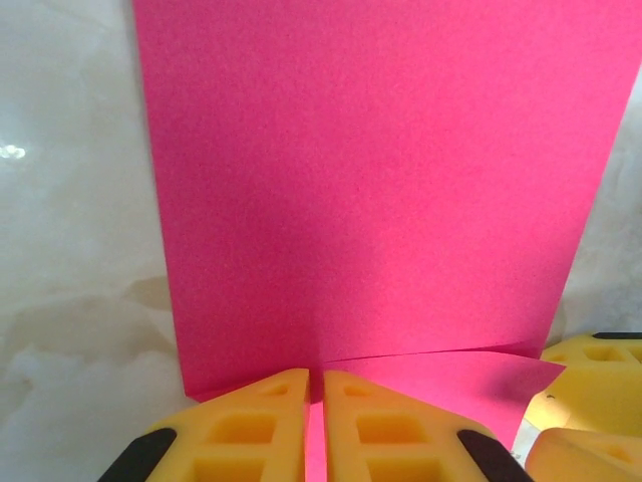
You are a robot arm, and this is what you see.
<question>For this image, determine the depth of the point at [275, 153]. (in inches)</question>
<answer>Somewhere near 2.9 inches.</answer>
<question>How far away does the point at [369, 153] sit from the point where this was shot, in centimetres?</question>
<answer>Roughly 8.2 centimetres from the viewpoint.</answer>
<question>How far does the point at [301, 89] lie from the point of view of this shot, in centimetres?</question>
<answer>The point at [301, 89] sits about 7.3 centimetres away.</answer>
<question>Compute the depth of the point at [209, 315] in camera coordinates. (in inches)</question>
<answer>Roughly 3.2 inches from the viewpoint.</answer>
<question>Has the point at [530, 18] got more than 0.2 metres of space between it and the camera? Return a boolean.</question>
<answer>False</answer>
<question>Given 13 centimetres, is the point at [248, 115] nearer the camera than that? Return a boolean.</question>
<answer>True</answer>
